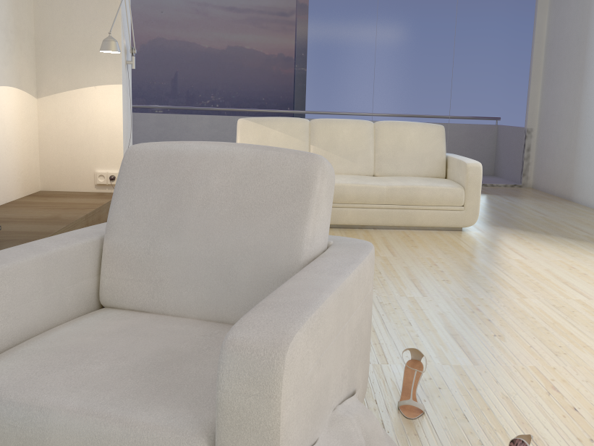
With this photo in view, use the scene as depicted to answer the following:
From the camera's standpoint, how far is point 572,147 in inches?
282

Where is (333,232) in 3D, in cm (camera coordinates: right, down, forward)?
(28, 8, 498)

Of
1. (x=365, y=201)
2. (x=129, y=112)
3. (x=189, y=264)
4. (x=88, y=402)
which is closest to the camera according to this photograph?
(x=88, y=402)

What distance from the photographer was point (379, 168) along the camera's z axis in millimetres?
5632

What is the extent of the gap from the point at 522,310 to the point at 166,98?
10766 millimetres

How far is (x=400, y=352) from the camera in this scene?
259 cm

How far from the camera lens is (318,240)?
1754 millimetres

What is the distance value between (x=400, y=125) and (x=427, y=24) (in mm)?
2863

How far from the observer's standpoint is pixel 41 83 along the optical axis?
544 centimetres

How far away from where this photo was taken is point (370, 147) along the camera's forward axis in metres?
5.64

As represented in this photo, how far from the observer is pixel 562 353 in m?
2.62

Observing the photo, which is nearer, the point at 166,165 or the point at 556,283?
the point at 166,165

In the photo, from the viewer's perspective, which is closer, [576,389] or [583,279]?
[576,389]

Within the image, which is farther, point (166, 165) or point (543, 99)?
point (543, 99)

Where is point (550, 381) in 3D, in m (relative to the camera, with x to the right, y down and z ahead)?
(0.94, 0.58, 2.35)

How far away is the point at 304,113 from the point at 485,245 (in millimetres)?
3970

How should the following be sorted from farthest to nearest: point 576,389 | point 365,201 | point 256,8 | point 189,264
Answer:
point 256,8 → point 365,201 → point 576,389 → point 189,264

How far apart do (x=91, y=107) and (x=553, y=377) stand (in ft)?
14.4

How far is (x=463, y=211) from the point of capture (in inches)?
203

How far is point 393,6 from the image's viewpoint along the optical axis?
7891mm

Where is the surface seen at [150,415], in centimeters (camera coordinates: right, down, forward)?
(-28, 37, 125)

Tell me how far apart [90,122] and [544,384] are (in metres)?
4.39

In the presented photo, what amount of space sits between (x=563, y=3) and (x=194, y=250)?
7.18m
